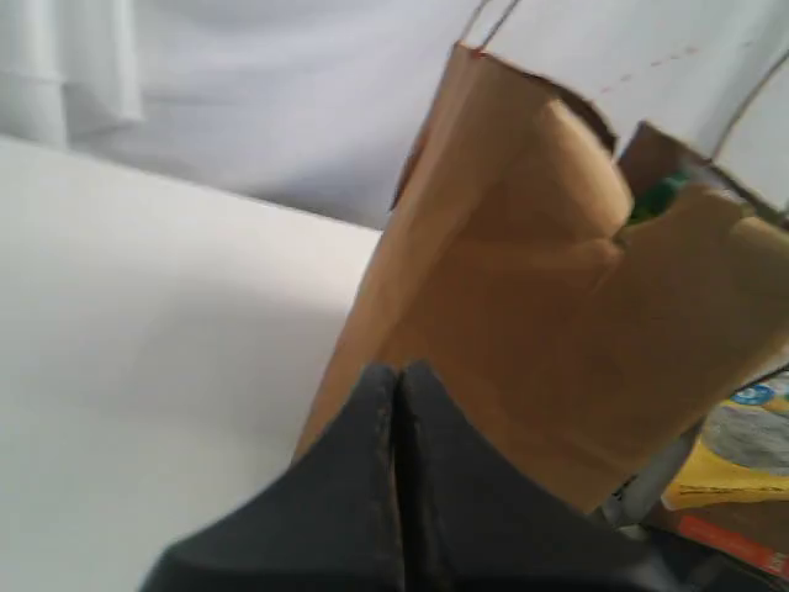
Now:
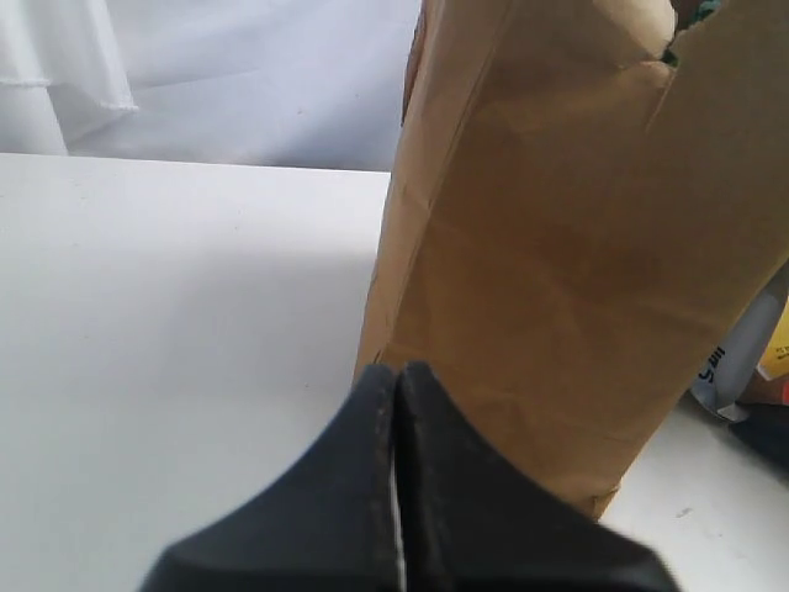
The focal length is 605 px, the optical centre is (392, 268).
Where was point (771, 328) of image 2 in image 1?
[678, 466]
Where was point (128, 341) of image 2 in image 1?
[95, 360]
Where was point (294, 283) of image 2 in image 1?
[261, 329]
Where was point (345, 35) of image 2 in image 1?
[356, 92]
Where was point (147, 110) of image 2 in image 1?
[153, 122]
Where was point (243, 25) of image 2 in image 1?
[262, 64]
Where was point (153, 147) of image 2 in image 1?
[151, 157]
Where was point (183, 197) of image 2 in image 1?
[171, 221]
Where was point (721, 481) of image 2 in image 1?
out of view
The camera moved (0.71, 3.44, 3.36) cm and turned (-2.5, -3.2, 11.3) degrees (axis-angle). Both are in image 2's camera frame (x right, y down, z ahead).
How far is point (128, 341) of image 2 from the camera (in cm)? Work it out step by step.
In image 1: (95, 360)
Lens distortion: small
Without the rotation = (95, 360) rotated by (2.5, 3.2, -11.3) degrees = (158, 383)
Shift in y = 383 - 341 = 42 px
Pixels from centre = 383 - 268 = 115 px
Depth = (focal length · move down - pixels from centre · move ahead) / shift = (605 · 3.44 - 115 · 3.36) / 42 = (2081.2 - 386.4) / 42 = 1694.8 / 42 = 40.4 cm
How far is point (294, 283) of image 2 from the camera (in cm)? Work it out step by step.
In image 1: (261, 329)
Lens distortion: small
Without the rotation = (261, 329) rotated by (2.5, 3.2, -11.3) degrees = (308, 323)
Shift in y = 323 - 283 = 40 px
Pixels from centre = 323 - 268 = 55 px
Depth = (focal length · move down - pixels from centre · move ahead) / shift = (605 · 3.44 - 55 · 3.36) / 40 = (2081.2 - 184.8) / 40 = 1896.4 / 40 = 47.4 cm
